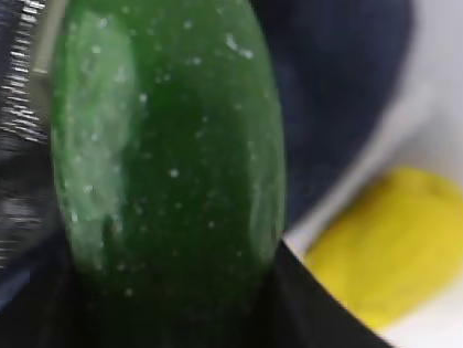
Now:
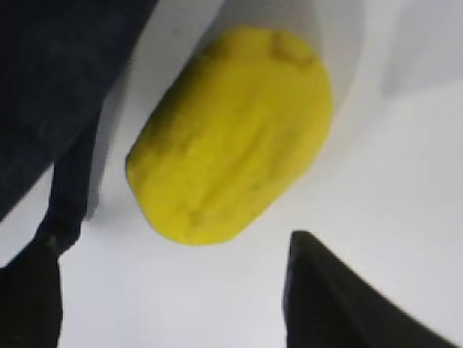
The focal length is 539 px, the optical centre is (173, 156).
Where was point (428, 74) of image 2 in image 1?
out of view
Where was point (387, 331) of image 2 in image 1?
on the gripper
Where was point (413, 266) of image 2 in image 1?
out of view
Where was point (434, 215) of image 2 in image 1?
out of view
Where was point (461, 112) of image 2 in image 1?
out of view
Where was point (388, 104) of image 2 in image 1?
out of view
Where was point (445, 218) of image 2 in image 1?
out of view
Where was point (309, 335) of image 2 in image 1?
on the gripper
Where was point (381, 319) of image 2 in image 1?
on the gripper
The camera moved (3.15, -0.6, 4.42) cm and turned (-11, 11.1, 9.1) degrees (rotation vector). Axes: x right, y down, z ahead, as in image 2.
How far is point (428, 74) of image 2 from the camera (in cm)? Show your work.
Match in image 1: out of view, so can't triangulate
Depth by eye: about 16.4 cm
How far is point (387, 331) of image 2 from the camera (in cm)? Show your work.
Match in image 1: it moves with the camera, so can't triangulate
Depth by eye: about 7.9 cm
